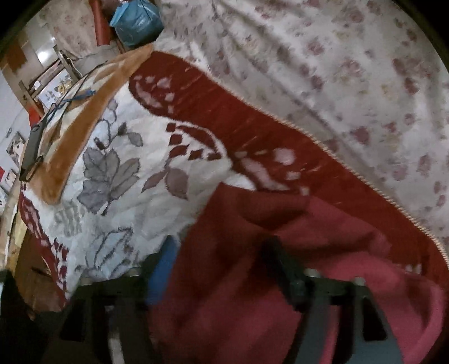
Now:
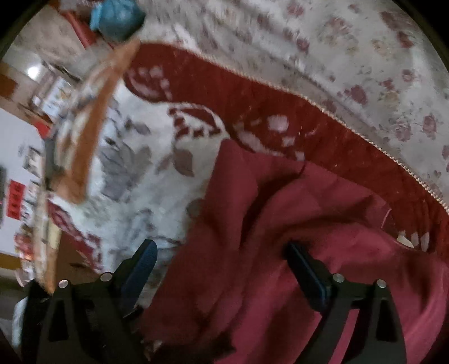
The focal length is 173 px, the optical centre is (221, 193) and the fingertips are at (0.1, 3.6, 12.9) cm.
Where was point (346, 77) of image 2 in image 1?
[353, 118]
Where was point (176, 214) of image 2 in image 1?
[161, 238]
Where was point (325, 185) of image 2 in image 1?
[330, 219]
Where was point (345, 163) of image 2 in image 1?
[346, 200]
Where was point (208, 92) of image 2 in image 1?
[212, 115]
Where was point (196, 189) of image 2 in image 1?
[189, 213]
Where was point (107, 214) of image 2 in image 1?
[79, 224]
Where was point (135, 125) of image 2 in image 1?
[129, 133]
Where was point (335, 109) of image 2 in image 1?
[337, 149]
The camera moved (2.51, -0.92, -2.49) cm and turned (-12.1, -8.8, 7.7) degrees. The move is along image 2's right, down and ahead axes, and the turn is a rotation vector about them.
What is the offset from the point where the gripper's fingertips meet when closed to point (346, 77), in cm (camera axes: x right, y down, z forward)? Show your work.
In image 1: (353, 118)
Lens distortion: noticeable, but triangulation still works here
Without the rotation = (353, 118) rotated by (12.1, 8.8, -7.7) degrees = (409, 26)
Parallax in x = 409 - 346 = 63 px
Pixels from centre = 409 - 221 = 188 px
Depth = (focal length * move right - pixels from centre * move ahead) / parallax = (173 * 2.51 - 188 * (-2.49)) / 63 = (434.23 - (-468.12)) / 63 = 902.35 / 63 = 14.3 cm
Right of the camera ~ 16.4 cm
Down from the camera ~ -15.2 cm
From the fingertips = (right, down, depth) - fingertips = (16.4, -15.2, 14.3) - (0.1, 3.6, 12.9) = (16.3, -18.8, 1.4) cm
Between the fingers? no
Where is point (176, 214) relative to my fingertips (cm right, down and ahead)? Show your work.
In image 1: (161, 238)
Lens distortion: small
Without the rotation = (161, 238) rotated by (12.1, 8.8, -7.7) degrees = (195, 205)
Parallax in x = 195 - 176 = 19 px
Pixels from centre = 195 - 221 = -26 px
Depth = (focal length * move right - pixels from centre * move ahead) / parallax = (173 * 2.51 - (-26) * (-2.49)) / 19 = (434.23 - 64.74) / 19 = 369.49 / 19 = 19.4 cm
Right of the camera ~ -5.3 cm
Down from the camera ~ 2.4 cm
From the fingertips = (right, down, depth) - fingertips = (-5.3, 2.4, 19.4) - (0.1, 3.6, 12.9) = (-5.4, -1.2, 6.5) cm
Between the fingers? no
